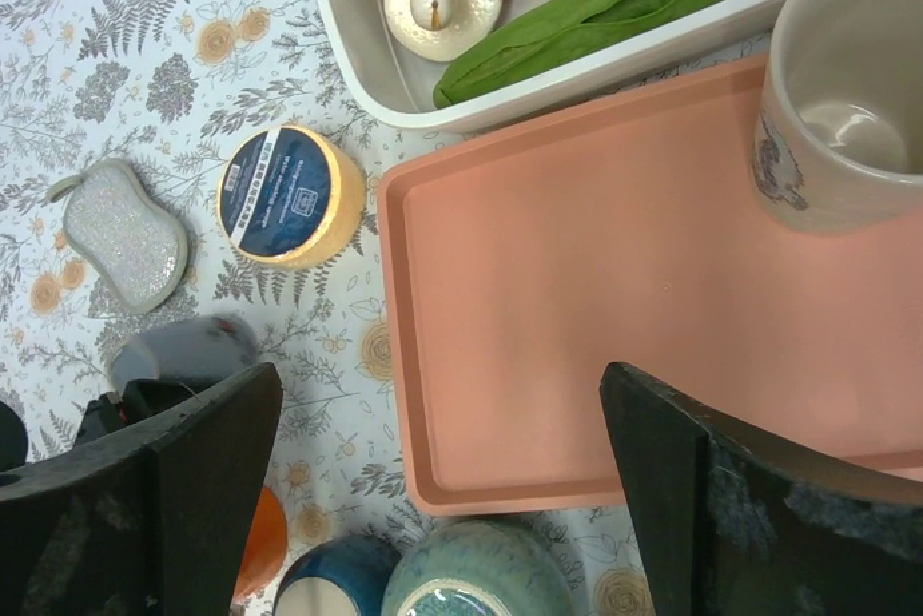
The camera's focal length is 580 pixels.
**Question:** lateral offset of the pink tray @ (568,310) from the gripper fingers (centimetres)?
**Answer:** 7.7 centimetres right

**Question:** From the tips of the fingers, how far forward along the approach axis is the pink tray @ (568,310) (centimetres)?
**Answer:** 14.2 centimetres

